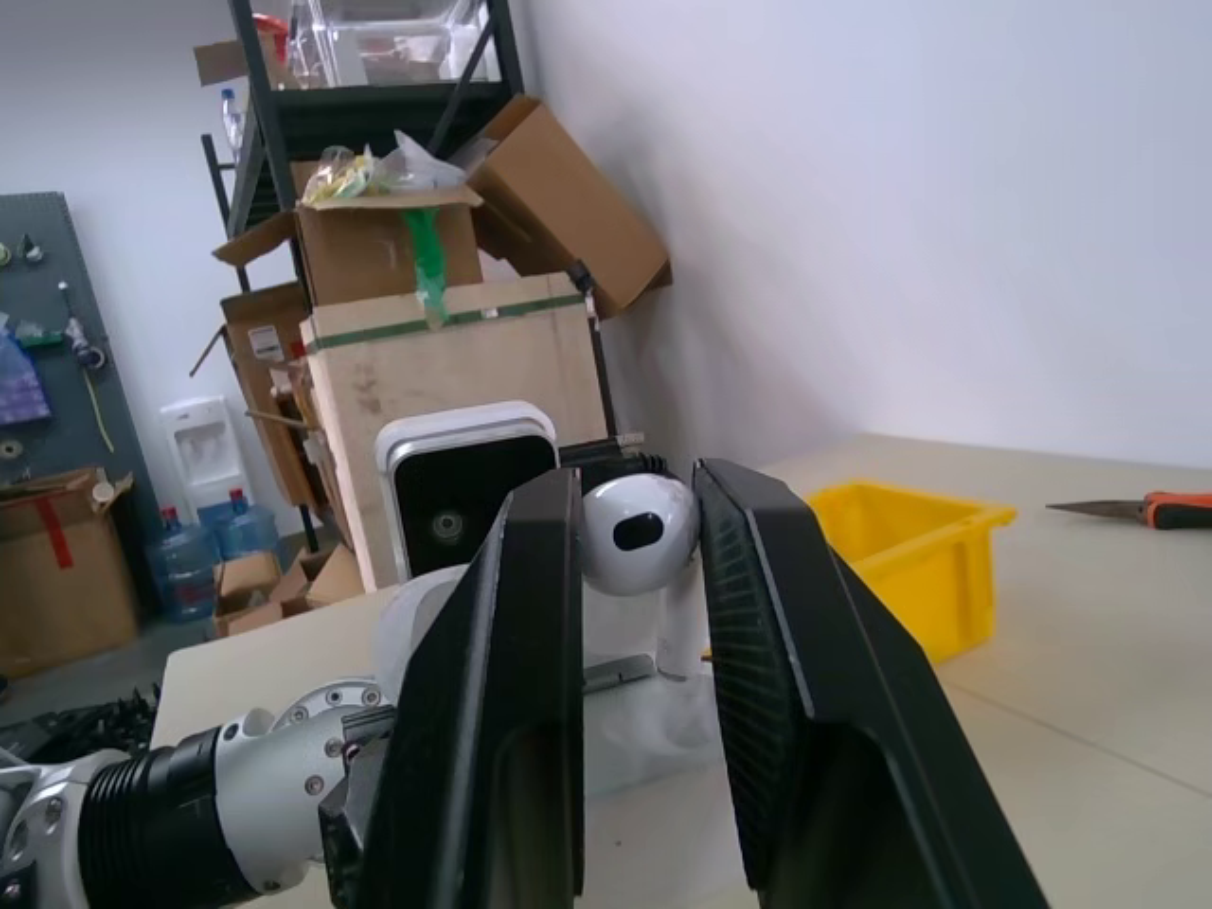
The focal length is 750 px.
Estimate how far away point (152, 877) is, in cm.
22.3
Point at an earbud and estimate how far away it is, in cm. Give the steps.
Position in the image: (635, 536)
Opposite edges: (640, 474), (640, 593)
Size in the image = 593 - 474 = 119 px
Physical size ~ 1.5 cm
Depth = focal length * physical size / size in the image = 750 * 1.5 / 119 = 9.5 cm
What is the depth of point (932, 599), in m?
0.43
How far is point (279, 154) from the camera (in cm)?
116.9
